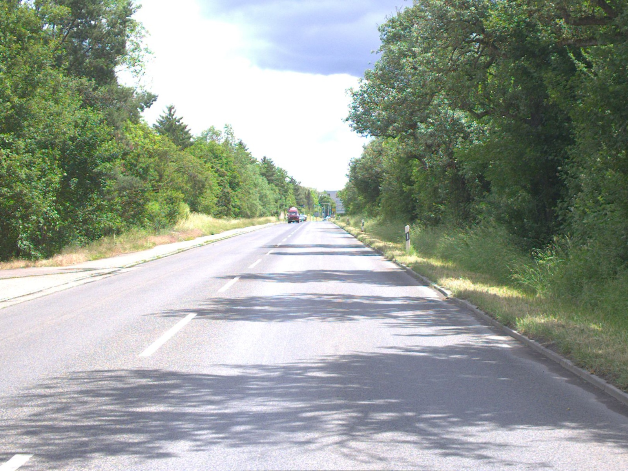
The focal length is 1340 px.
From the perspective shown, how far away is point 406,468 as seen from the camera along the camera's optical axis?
26.4ft

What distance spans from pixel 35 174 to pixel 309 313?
76.9 feet

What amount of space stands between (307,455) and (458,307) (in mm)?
13740

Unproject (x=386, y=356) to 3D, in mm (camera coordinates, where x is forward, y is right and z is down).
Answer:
(14316, 776, 1281)

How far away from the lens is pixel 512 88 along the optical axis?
107ft

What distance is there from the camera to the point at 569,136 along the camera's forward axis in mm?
31039

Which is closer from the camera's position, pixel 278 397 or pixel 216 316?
pixel 278 397

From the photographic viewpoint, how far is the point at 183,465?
818 cm

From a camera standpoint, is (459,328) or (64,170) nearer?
(459,328)

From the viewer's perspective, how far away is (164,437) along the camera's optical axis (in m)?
9.22

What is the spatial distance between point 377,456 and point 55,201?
3829 cm

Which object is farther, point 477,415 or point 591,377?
point 591,377

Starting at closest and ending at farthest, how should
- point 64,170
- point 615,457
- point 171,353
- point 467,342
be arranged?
point 615,457 → point 171,353 → point 467,342 → point 64,170

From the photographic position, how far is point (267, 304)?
74.6ft

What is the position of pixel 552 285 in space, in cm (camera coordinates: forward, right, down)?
(2593, 462, 97)

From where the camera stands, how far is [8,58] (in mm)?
42964

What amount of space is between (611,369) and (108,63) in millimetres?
46394

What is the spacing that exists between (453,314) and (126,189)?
39441mm

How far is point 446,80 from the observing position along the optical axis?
34.9 meters

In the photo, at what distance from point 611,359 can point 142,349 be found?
5465 mm

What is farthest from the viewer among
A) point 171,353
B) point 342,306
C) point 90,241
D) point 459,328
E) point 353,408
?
point 90,241

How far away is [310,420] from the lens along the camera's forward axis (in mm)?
9837

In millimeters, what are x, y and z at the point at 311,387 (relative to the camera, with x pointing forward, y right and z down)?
(11691, -23, 1314)
